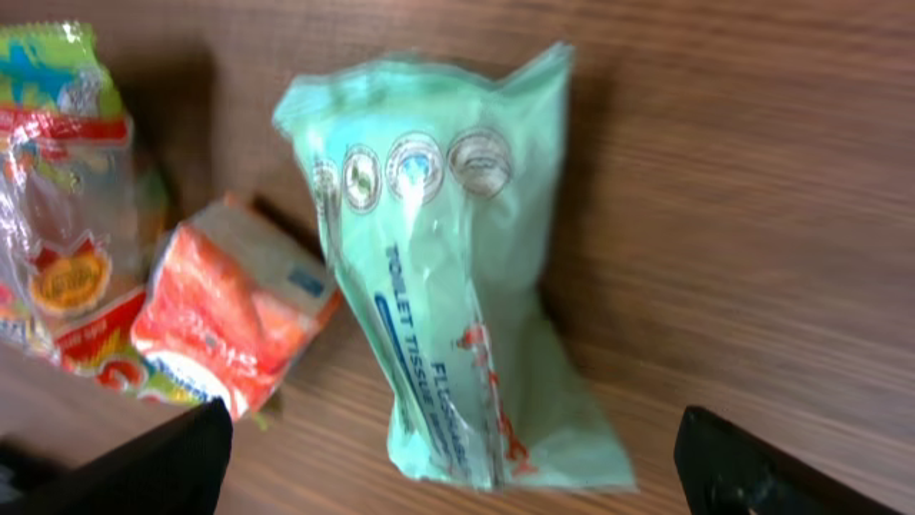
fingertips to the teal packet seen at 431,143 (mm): 58
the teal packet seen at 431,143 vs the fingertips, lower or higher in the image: higher
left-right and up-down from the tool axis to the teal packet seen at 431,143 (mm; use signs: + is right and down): -5, -52
